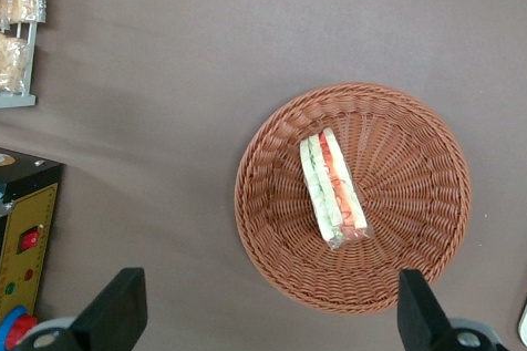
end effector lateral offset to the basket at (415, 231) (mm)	right by 160
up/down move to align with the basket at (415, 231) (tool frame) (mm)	down by 142
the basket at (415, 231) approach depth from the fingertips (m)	0.39
